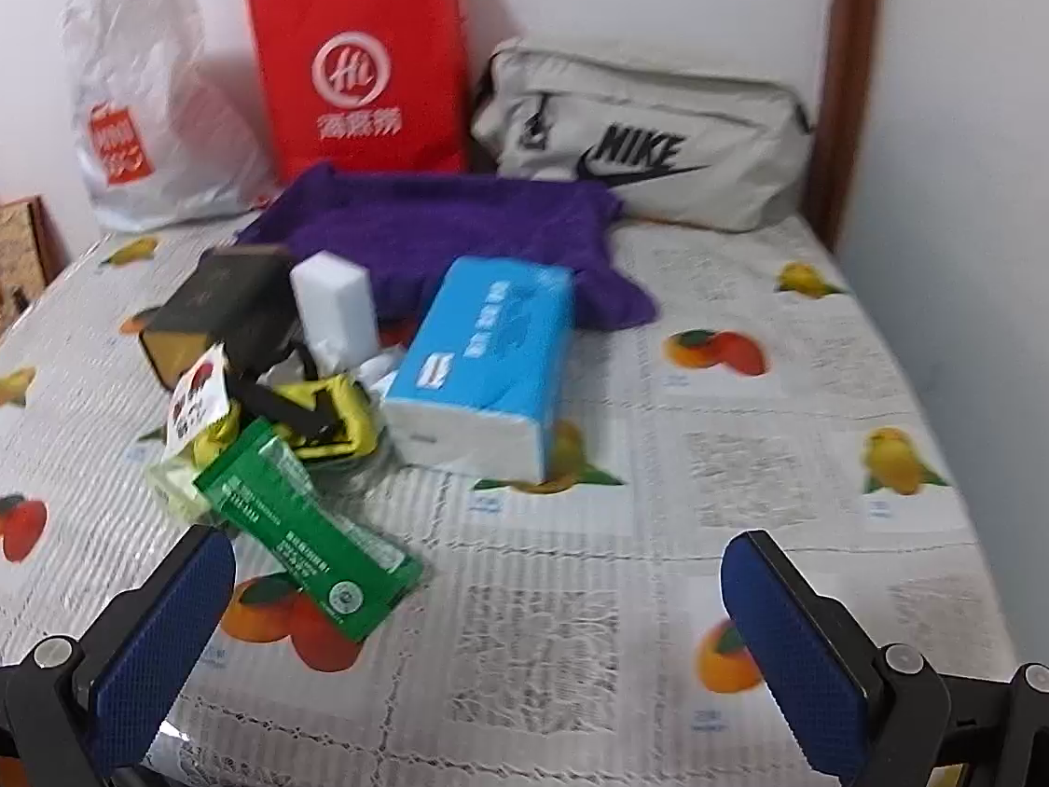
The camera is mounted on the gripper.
toward the blue tissue pack, the camera-relative depth direction for the purple towel located at (402,227): closer
In terms of distance from the viewer, the green packet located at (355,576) is, compared with the purple towel located at (402,227), closer.
Sliding the blue tissue pack over to the purple towel located at (402,227) would move it in the image in this vertical direction: up.
